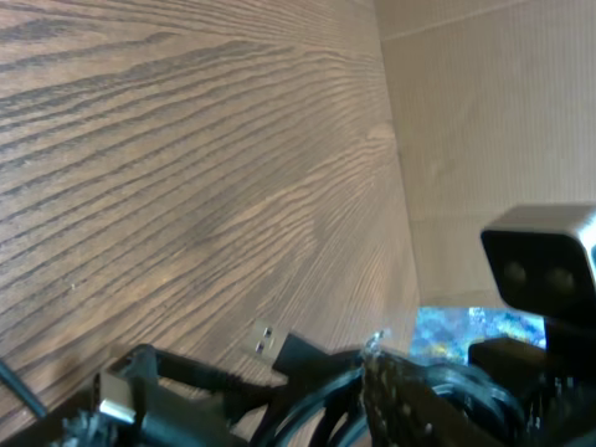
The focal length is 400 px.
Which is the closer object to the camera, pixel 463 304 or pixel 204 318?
pixel 204 318

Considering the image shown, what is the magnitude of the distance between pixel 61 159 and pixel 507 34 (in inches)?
31.65

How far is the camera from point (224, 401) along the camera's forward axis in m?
0.123

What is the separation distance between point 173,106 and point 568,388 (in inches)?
8.76

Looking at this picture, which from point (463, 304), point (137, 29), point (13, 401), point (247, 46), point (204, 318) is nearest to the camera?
point (13, 401)

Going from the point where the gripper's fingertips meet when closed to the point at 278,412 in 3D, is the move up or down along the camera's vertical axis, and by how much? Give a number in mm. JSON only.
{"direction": "down", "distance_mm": 20}

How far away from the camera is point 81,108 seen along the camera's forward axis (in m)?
0.168

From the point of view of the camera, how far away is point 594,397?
0.146 meters

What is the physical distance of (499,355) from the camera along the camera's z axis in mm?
183

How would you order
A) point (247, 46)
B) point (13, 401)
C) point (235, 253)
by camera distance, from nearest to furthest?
1. point (13, 401)
2. point (235, 253)
3. point (247, 46)

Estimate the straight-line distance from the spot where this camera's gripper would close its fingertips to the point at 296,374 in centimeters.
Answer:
3.7

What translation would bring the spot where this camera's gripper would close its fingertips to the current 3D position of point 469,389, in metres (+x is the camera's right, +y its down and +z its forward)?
(0.061, 0.017, 0.033)

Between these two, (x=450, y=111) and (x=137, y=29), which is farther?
(x=450, y=111)

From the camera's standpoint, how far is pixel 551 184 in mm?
790

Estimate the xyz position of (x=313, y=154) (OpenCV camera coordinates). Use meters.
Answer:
(0.015, -0.071, 0.420)

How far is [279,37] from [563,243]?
30.6cm

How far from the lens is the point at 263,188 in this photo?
0.314 meters

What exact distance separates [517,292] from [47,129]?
202 millimetres

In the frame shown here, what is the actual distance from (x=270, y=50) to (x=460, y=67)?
0.557 meters

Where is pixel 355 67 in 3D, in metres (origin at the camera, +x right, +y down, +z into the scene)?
(0.085, -0.233, 0.611)

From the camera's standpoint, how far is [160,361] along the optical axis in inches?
5.19

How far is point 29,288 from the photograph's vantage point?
141 millimetres

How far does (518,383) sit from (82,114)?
211 millimetres

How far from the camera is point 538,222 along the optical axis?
0.157m

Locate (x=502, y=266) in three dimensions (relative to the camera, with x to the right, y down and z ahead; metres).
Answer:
(0.084, 0.018, 0.173)

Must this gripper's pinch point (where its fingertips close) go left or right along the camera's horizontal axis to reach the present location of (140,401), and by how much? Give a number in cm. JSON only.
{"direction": "left", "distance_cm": 2.3}
